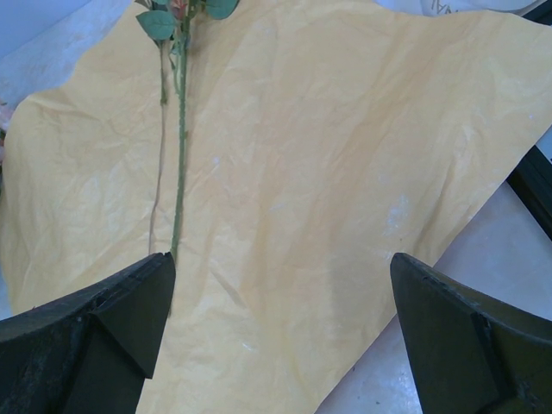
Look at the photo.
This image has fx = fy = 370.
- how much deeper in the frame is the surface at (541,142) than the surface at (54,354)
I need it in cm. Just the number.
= 12.4
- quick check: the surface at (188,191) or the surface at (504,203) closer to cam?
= surface at (504,203)
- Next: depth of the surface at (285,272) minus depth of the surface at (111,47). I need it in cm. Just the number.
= -24.1
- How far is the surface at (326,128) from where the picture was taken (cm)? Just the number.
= 30.5
